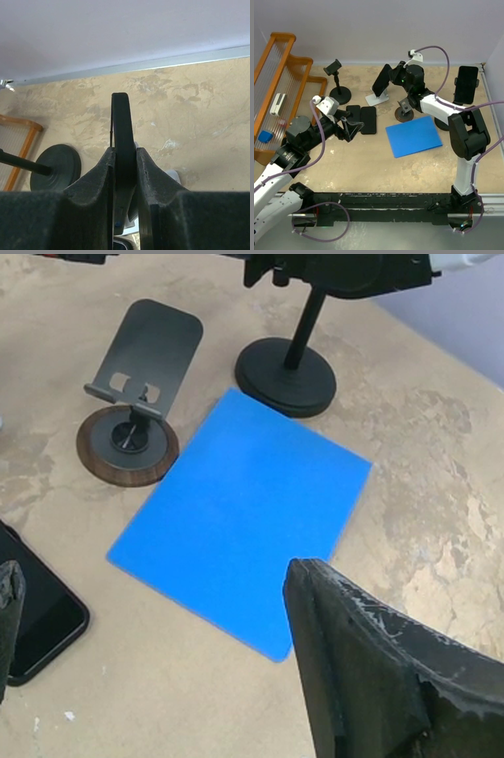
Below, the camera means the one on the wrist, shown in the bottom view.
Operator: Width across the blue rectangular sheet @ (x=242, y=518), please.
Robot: I'd say 149 mm.
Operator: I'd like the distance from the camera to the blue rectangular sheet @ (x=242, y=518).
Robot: Around 496 mm.
